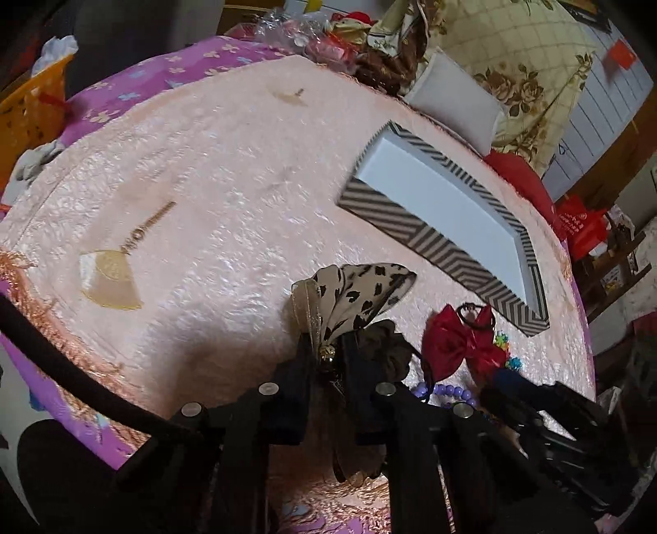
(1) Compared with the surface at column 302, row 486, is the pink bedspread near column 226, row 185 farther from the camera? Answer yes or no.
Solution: Yes.
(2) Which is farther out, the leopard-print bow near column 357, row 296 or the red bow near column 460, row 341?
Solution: The red bow.
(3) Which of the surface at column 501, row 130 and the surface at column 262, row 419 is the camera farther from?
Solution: The surface at column 501, row 130.
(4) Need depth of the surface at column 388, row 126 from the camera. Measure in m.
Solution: About 0.345m.
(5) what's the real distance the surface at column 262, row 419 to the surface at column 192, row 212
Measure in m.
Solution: About 0.173m.
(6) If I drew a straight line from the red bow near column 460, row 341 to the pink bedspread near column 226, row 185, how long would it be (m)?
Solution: About 0.249m.
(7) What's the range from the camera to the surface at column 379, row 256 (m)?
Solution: About 0.228m.
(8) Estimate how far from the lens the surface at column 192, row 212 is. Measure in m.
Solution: About 0.178m.
